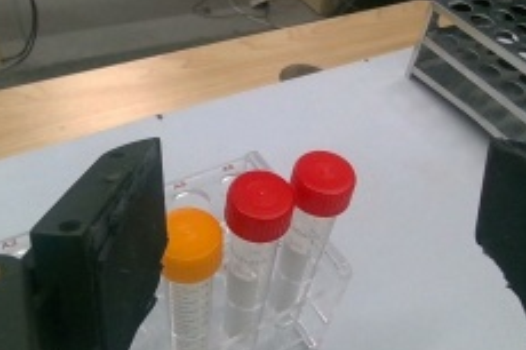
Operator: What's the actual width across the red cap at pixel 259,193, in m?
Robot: 0.02 m
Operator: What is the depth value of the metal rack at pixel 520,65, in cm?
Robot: 34 cm
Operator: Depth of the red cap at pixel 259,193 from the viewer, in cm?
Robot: 15 cm
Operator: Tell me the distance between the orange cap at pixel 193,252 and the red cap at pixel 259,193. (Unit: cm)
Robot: 3 cm
